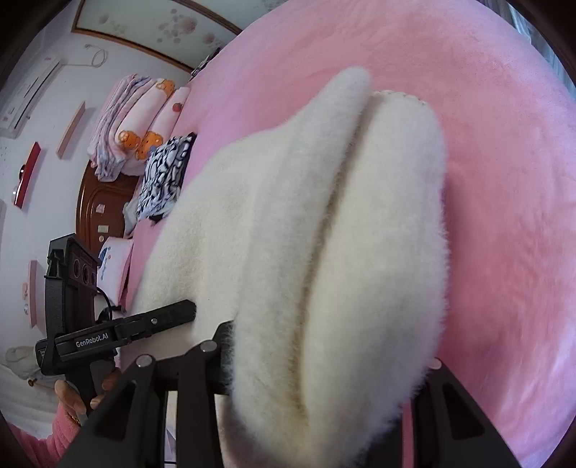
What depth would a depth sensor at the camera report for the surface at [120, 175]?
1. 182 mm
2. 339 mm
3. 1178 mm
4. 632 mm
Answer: 3
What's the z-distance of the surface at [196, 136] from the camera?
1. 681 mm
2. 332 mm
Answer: 1
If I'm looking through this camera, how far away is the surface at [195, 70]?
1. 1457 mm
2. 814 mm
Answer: 1
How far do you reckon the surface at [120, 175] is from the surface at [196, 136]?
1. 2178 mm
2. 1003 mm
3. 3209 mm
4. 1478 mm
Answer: 2
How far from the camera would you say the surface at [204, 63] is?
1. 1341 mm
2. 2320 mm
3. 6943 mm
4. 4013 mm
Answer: 1
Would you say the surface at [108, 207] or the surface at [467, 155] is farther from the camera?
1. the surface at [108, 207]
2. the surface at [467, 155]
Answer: 1
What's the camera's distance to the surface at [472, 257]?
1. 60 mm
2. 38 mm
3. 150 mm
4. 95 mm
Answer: 3
